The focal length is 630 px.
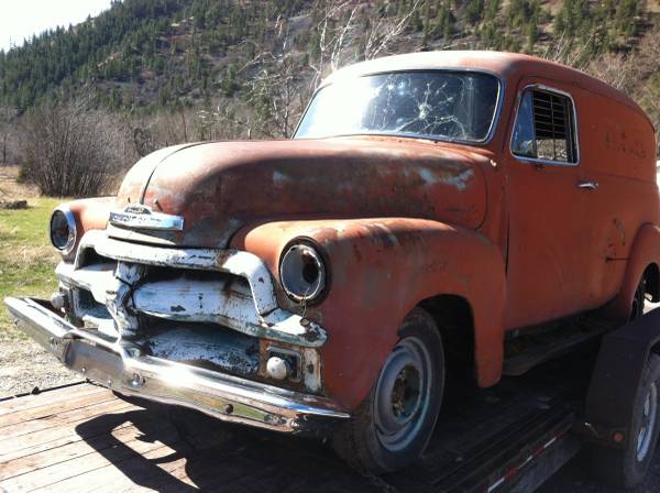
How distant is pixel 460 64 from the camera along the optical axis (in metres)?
3.72

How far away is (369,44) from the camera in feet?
37.1

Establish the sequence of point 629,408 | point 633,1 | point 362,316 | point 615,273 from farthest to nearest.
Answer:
point 633,1 → point 615,273 → point 629,408 → point 362,316

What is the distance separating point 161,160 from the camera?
2.92 metres

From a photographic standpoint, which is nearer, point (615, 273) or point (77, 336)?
point (77, 336)

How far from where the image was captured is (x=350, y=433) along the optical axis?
246cm

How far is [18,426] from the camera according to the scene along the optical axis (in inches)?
125

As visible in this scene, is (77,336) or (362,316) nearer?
(362,316)

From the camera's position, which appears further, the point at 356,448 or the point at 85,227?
the point at 85,227

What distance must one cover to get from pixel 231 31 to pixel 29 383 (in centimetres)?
5342

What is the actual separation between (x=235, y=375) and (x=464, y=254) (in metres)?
1.16

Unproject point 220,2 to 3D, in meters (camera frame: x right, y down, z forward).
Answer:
(-11.70, -26.04, 67.81)

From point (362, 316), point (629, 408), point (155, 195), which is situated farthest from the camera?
point (629, 408)

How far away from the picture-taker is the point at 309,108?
439cm

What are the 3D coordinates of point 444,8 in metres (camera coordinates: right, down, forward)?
(11.18, -23.16, 61.72)

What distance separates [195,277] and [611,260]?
10.4 feet

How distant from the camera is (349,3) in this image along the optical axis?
44.0 ft

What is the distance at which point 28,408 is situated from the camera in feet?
11.2

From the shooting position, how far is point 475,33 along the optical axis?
183 feet

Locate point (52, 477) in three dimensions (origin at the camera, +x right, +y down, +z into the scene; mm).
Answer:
(-1173, 973, 2680)

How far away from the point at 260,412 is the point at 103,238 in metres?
1.32

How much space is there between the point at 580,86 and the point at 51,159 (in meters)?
27.3

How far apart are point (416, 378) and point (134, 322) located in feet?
4.07
